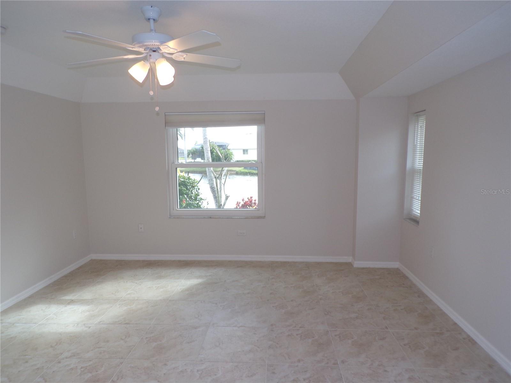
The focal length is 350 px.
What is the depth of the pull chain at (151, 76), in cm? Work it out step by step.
Edge pixels: (149, 56), (151, 95)
Physical size ~ 27.0 cm
Apparent size = sqrt((151 - 149)**2 + (95 - 56)**2) = 39 px
Depth = focal length * physical size / apparent size = 350 * 27.0 / 39 = 242.3 cm
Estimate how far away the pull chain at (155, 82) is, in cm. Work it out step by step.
Edge pixels: (156, 76), (157, 111)
Physical size ~ 24.6 cm
Apparent size = sqrt((157 - 156)**2 + (111 - 76)**2) = 35 px
Depth = focal length * physical size / apparent size = 350 * 24.6 / 35 = 246.0 cm
